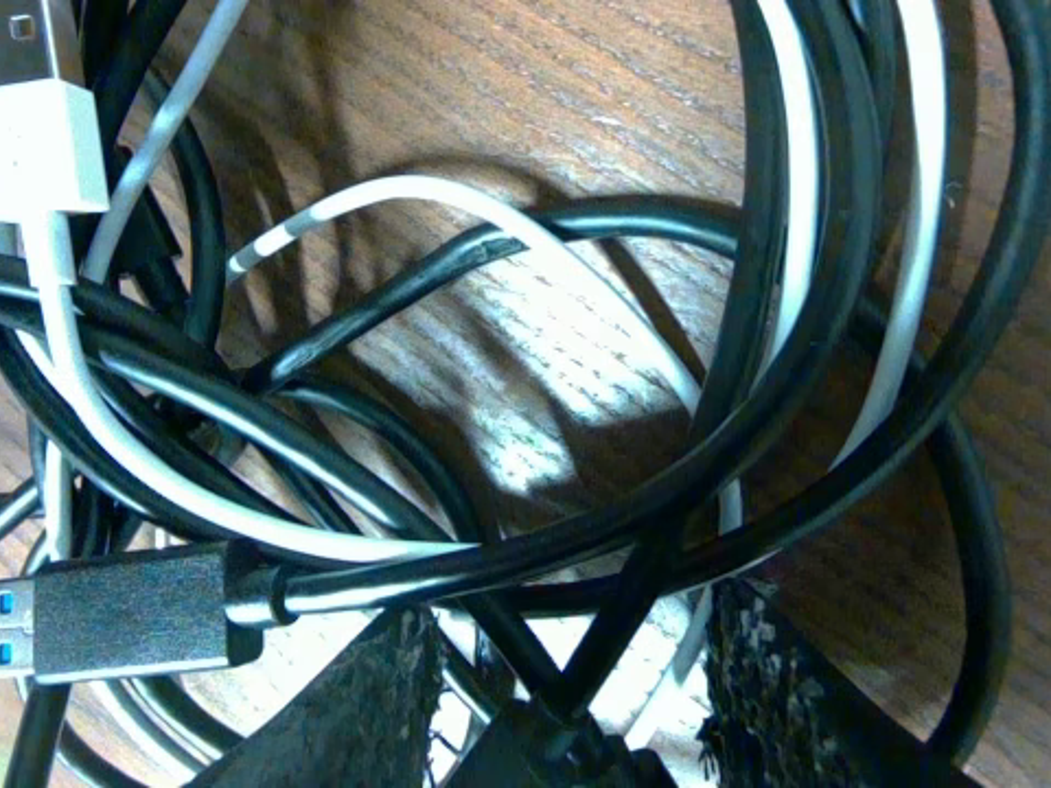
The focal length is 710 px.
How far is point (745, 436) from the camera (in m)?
0.080
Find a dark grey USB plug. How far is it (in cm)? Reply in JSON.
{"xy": [114, 616], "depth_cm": 9.0}
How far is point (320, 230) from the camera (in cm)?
11.0
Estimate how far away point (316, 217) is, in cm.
10.5
